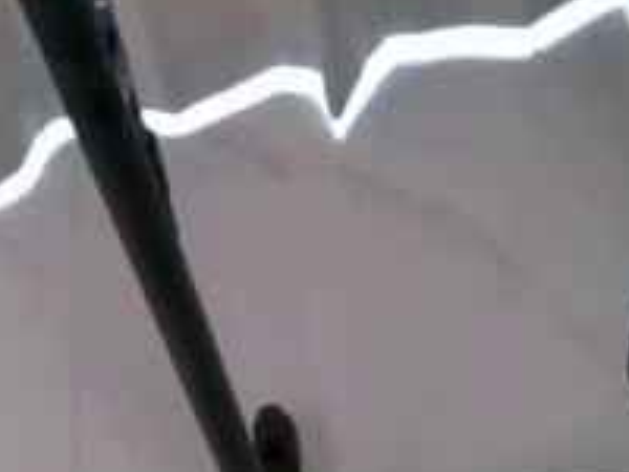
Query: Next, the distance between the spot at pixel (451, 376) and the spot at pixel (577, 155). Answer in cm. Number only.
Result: 30.3
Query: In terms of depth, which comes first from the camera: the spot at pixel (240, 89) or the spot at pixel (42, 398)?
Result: spot at pixel (42, 398)
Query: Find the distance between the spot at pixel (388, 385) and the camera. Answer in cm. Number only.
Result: 95.6
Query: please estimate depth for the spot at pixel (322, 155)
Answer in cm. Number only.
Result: 117.0
